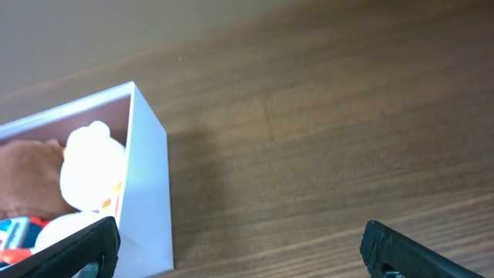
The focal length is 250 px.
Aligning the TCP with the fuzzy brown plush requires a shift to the left.
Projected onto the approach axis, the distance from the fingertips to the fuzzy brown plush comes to 16.4 cm.
